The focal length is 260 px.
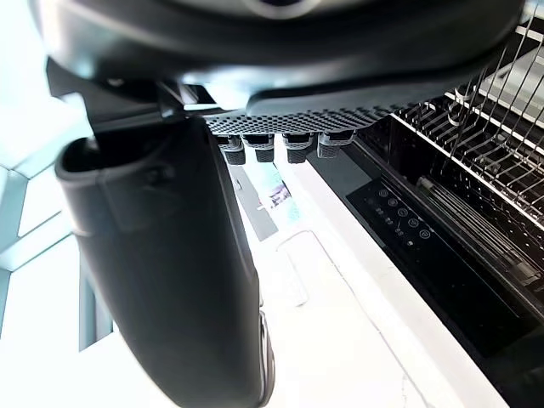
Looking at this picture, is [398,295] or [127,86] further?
[398,295]

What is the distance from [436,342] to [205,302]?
1.062ft

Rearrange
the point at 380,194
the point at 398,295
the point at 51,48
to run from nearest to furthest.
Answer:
the point at 51,48
the point at 398,295
the point at 380,194

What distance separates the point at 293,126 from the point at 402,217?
0.38 meters

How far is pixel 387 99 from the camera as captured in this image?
0.196 feet

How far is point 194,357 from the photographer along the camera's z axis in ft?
0.21

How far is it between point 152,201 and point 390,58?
54mm

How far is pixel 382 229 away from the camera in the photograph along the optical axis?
0.40 m

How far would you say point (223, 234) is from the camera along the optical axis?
0.202 ft

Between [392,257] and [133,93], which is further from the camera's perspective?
[392,257]

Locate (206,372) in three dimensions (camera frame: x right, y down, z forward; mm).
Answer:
(-18, 43, 67)

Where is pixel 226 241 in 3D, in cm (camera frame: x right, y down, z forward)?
(-1.2, 0.8, 6.2)

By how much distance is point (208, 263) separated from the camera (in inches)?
2.33

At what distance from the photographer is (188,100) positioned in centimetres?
6.5

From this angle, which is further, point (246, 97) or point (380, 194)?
point (380, 194)

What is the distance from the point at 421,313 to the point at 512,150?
1.057ft

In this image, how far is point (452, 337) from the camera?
0.943 feet

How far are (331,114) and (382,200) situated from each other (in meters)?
0.39

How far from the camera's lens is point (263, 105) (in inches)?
2.49

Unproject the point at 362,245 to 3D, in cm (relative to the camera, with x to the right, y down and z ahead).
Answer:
(12.2, 5.4, 36.8)

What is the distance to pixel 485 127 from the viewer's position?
445 mm

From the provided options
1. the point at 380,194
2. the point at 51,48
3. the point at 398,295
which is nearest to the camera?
the point at 51,48
